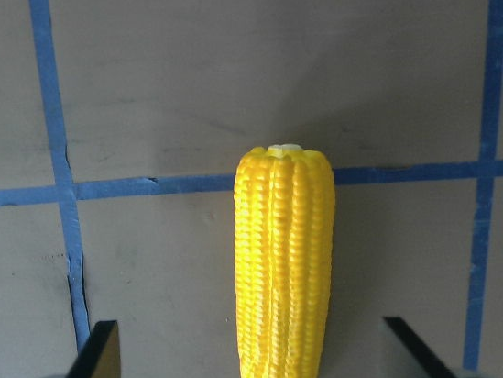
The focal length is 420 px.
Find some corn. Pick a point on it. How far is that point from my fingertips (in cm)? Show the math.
Where the fingertips would meet: pixel (245, 329), depth ≈ 16.0 cm
Corn: pixel (284, 184), depth ≈ 19.5 cm
Forward = object depth − fingertip depth = 19.5 − 16.0 = 3.5 cm
Right of the fingertips ≈ 2.1 cm
Down from the fingertips ≈ -5.4 cm
Straight-line distance = √(forward² + right² + down²) = √(3.5² + 2.1² + (-5.4)²) = 6.8 cm
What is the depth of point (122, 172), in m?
0.242
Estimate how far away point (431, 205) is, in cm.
24.4
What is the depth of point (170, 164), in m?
0.241
